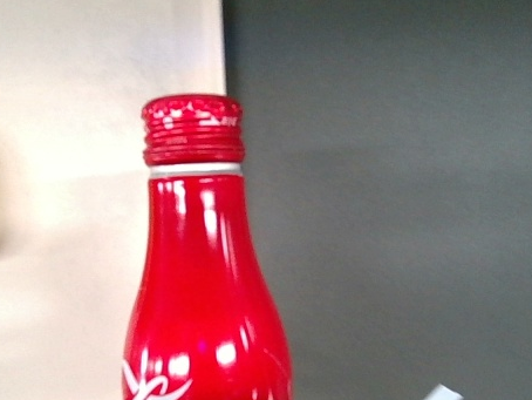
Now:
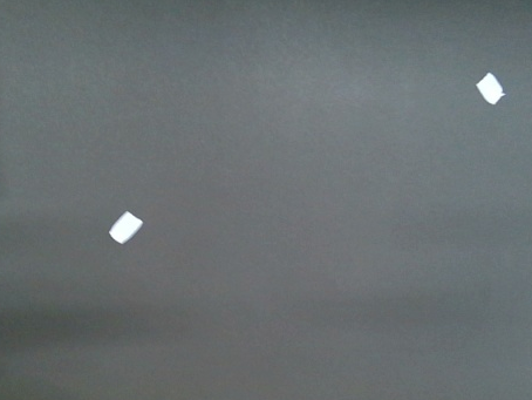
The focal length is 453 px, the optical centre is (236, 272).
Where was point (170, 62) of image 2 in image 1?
[507, 175]
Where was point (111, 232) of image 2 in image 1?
out of view
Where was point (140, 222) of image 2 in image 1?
[455, 398]
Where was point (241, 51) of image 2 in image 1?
out of view
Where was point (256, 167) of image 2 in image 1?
out of view
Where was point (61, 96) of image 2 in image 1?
[353, 245]
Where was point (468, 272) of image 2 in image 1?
out of view
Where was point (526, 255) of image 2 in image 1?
out of view
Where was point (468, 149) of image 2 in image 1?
out of view
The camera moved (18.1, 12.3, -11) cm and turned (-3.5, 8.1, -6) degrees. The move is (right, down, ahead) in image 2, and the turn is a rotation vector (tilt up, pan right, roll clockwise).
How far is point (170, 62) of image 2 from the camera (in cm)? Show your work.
Same point in image 1: (507, 175)
Lens distortion: small
With the camera's turn undone = (507, 175) rotated by (3.5, -8.1, 6) degrees = (438, 178)
Shift in x = 438 - 170 = 268 px
Pixels from centre = 438 - 236 = 202 px
Depth = (focal length · move right - pixels from centre · move ahead) / shift = (453 · 18.1 - 202 · (-11)) / 268 = (8199.3 - (-2222)) / 268 = 10421.3 / 268 = 38.9 cm
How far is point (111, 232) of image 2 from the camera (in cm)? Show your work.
Same point in image 1: out of view, so can't triangulate
Estimated depth ≈ 42.2 cm
